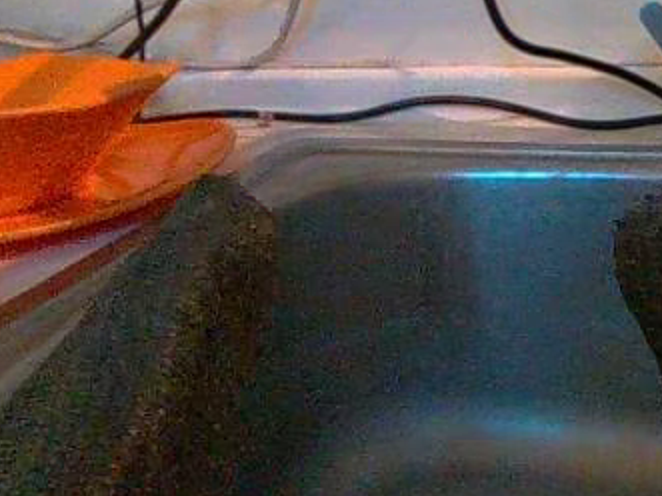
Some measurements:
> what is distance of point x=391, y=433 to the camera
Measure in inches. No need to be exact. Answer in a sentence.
It's roughly 18 inches from the lens.
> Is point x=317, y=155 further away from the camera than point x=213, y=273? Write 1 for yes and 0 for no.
1
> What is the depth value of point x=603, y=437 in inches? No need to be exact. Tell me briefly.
Estimated at 17 inches.
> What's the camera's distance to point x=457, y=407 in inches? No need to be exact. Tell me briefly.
18 inches, roughly.
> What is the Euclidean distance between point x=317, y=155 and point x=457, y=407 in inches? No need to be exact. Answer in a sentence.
That's roughly 6 inches.
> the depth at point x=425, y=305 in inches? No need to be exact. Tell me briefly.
17 inches from the camera.
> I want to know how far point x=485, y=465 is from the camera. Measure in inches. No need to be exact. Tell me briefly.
Around 18 inches.
